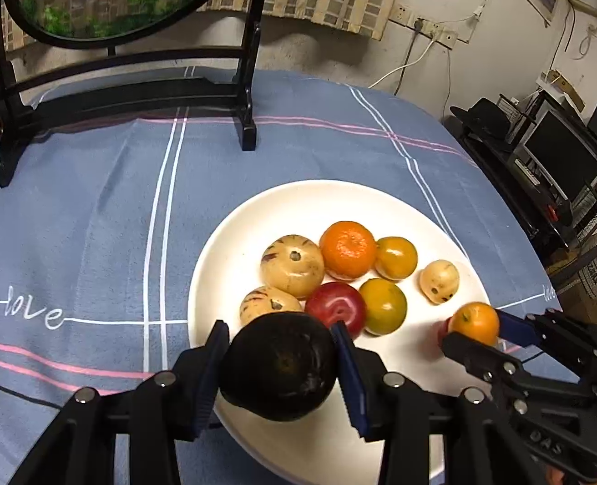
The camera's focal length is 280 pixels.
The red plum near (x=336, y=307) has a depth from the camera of 164 mm.
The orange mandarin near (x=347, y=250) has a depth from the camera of 201 mm.
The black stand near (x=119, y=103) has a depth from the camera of 269 mm.
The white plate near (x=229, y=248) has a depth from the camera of 192 mm.
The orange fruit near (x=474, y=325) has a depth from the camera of 140 mm.
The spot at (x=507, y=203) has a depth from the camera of 810 mm.
